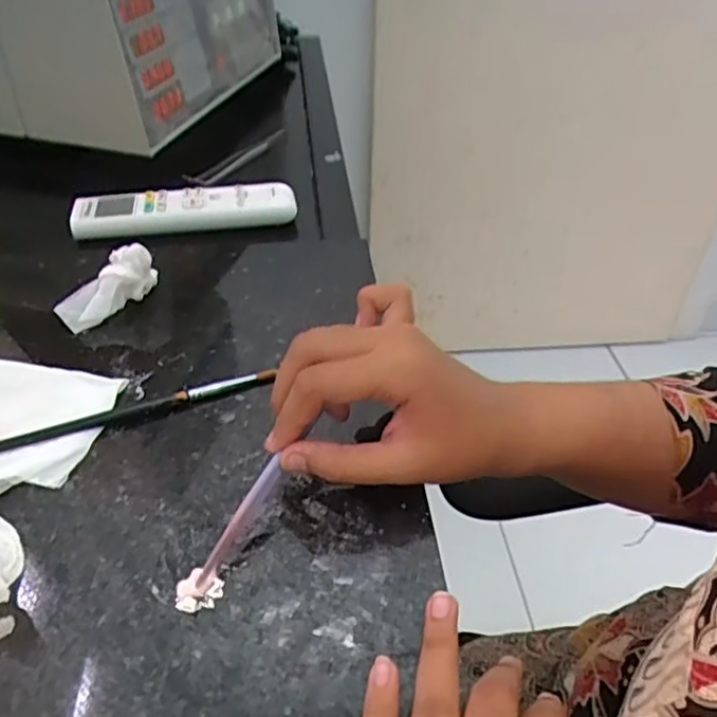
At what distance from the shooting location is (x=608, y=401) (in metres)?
0.33

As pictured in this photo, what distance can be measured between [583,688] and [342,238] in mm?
347

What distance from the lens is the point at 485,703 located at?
0.739 feet

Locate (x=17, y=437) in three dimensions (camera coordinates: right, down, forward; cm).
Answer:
(-17.4, 4.0, 33.2)

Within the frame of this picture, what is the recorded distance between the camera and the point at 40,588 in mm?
274

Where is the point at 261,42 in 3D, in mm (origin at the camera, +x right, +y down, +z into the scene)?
(-121, -394, 810)

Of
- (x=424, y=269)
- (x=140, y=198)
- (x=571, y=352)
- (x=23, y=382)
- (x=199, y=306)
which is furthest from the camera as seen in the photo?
(x=571, y=352)

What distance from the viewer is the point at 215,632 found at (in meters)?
0.26

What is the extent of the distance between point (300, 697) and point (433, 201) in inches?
43.48

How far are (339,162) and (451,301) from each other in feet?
3.05

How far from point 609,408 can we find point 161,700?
0.794 ft

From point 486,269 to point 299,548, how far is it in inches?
48.16

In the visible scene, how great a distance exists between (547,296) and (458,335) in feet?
0.79

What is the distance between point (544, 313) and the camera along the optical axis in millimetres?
1671

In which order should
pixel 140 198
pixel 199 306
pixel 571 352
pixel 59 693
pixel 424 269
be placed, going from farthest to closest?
pixel 571 352, pixel 424 269, pixel 140 198, pixel 199 306, pixel 59 693

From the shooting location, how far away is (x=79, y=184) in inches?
24.74

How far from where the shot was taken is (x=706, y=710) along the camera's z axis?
6.89 inches

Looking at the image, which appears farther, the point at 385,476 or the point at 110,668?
the point at 385,476

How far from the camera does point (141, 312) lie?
43.0 centimetres

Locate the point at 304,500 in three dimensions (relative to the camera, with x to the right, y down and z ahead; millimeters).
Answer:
(-26, 68, 310)

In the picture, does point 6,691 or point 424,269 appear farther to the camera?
point 424,269

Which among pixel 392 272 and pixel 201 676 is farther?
pixel 392 272

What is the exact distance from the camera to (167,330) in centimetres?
41.6
